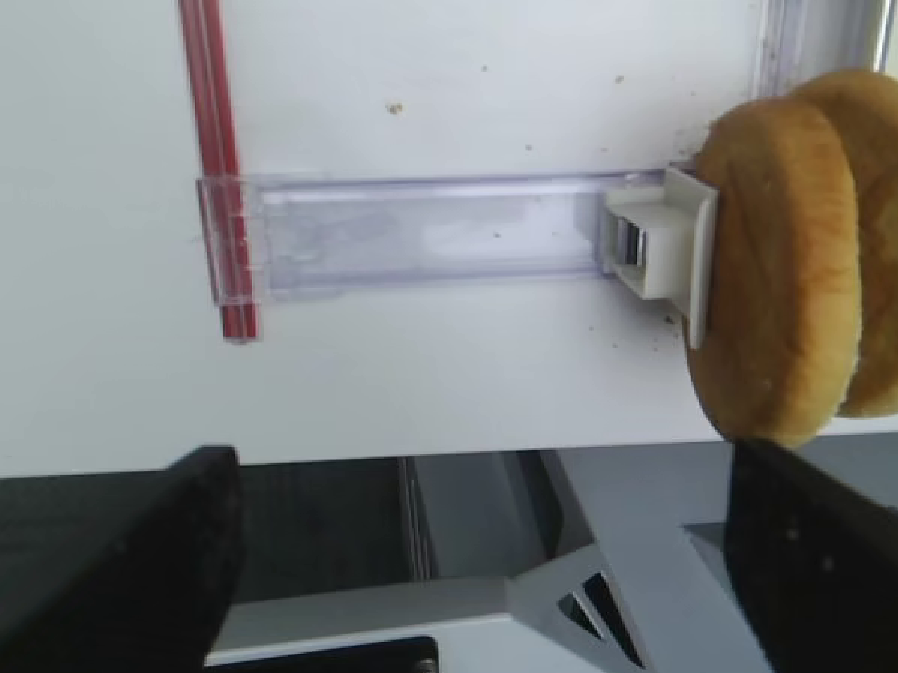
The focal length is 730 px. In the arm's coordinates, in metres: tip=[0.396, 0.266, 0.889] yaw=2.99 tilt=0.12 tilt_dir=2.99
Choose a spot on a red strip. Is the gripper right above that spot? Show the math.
Red strip: at (204, 44)
Where the gripper would land: (435, 272)
Gap right in the picture ≈ -0.062 m
Gap up in the picture ≈ 0.067 m
Picture right, in the arm's axes = (cos(yaw), sin(yaw)) = (cos(2.99), sin(2.99)) = (-0.989, 0.151)
Picture up, in the arm's axes = (-sin(yaw), cos(yaw)) = (-0.151, -0.989)
Move = gap right × picture right + gap up × picture up = -0.062 × (-0.989, 0.151) + 0.067 × (-0.151, -0.989) = (0.051, -0.076) m
New position = tip + move = (0.396, 0.266) + (0.051, -0.076) = (0.447, 0.190) m
Distance to move = √(0.051² + (-0.076)²) = 0.092 m
Lined up (within 0.02 m)? 0.092 ≥ 0.02, so no
